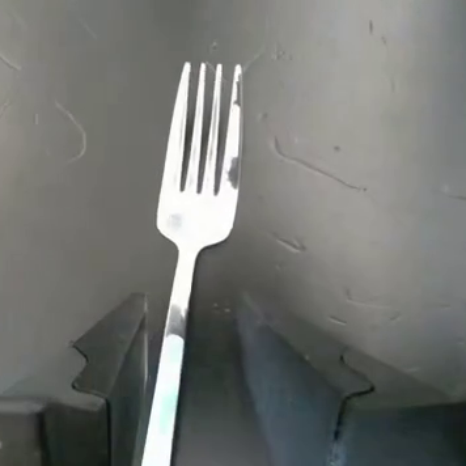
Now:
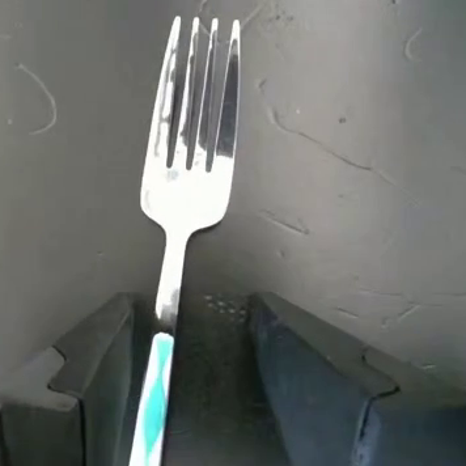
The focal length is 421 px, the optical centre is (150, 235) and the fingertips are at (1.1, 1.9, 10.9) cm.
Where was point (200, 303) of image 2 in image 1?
[208, 309]
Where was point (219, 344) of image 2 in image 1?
[224, 346]
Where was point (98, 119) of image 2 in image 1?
[122, 149]
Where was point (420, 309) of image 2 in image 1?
[405, 318]
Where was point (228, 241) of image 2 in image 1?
[233, 256]
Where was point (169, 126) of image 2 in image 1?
[182, 156]
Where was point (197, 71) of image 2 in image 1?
[205, 108]
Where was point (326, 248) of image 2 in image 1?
[320, 262]
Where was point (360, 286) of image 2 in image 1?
[350, 296]
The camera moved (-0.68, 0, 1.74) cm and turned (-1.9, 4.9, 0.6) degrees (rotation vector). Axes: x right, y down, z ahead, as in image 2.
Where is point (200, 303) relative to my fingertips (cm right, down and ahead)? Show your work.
In image 1: (208, 309)
Lens distortion: small
Without the rotation = (208, 309) rotated by (1.9, -4.9, -0.6) degrees = (172, 294)
Shift in x = 172 - 200 = -28 px
Pixels from centre = 172 - 150 = 22 px
Depth = (focal length * move right - pixels from centre * move ahead) / shift = (421 * (-0.68) - 22 * 1.74) / (-28) = (-286.28 - 38.28) / (-28) = -324.56 / (-28) = 11.6 cm
Right of the camera = (x - centre x) * depth / focal length = (200 - 150) * 11.6 / 421 = 1.4 cm
Down from the camera = (y - centre y) * depth / focal length = (303 - 235) * 11.6 / 421 = 1.9 cm
Offset = (right, down, depth) - fingertips = (1.4, 1.9, 11.6) - (1.1, 1.9, 10.9) = (0.3, 0.0, 0.7) cm
Between the fingers? maybe
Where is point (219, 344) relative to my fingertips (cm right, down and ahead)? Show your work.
In image 1: (224, 346)
Lens distortion: small
Without the rotation = (224, 346) rotated by (1.9, -4.9, -0.6) degrees = (188, 329)
Shift in x = 188 - 219 = -31 px
Pixels from centre = 188 - 150 = 38 px
Depth = (focal length * move right - pixels from centre * move ahead) / shift = (421 * (-0.68) - 38 * 1.74) / (-31) = (-286.28 - 66.12) / (-31) = -352.4 / (-31) = 11.4 cm
Right of the camera = (x - centre x) * depth / focal length = (219 - 150) * 11.4 / 421 = 1.9 cm
Down from the camera = (y - centre y) * depth / focal length = (344 - 235) * 11.4 / 421 = 3.0 cm
Offset = (right, down, depth) - fingertips = (1.9, 3.0, 11.4) - (1.1, 1.9, 10.9) = (0.8, 1.1, 0.5) cm
Between the fingers? maybe
